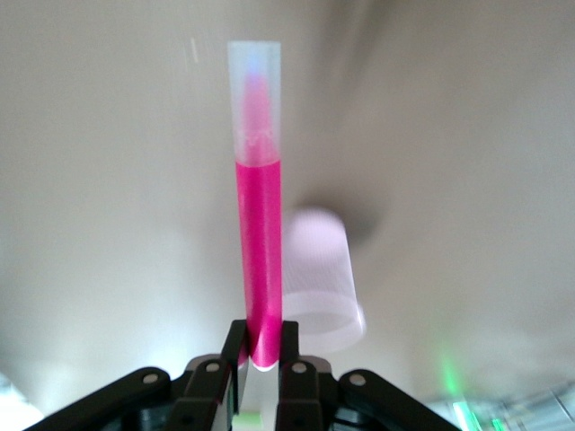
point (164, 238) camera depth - 0.354 m.
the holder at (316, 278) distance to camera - 0.289 m.
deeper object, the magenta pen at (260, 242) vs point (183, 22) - Point (183, 22).
